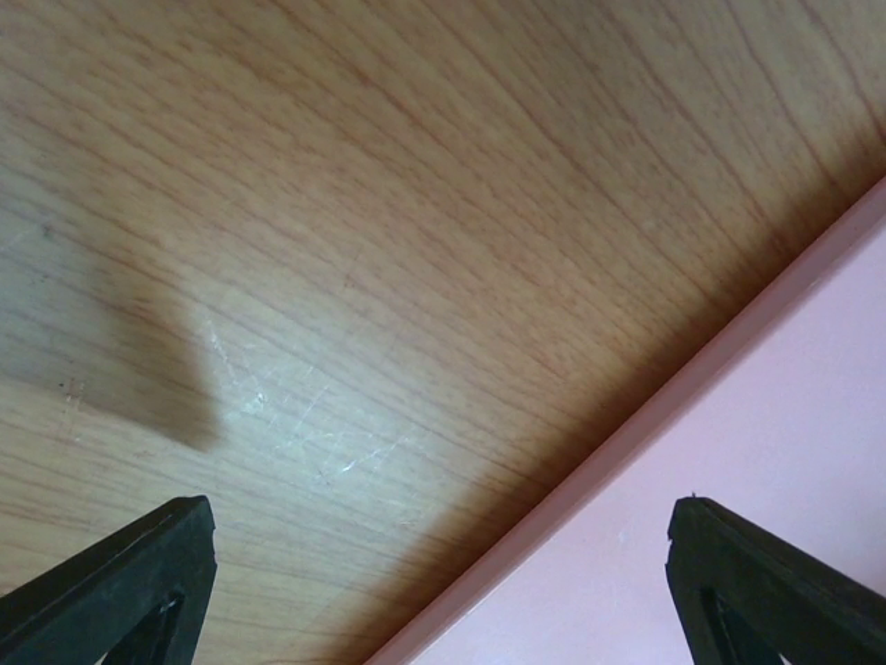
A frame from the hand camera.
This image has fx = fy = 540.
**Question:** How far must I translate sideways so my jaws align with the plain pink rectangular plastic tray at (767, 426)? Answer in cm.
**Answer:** 9.3 right

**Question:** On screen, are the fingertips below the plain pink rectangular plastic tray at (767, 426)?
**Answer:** yes

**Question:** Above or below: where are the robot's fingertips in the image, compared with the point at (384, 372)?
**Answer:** below

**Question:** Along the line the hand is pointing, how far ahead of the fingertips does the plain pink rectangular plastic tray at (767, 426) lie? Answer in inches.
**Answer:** 2.2

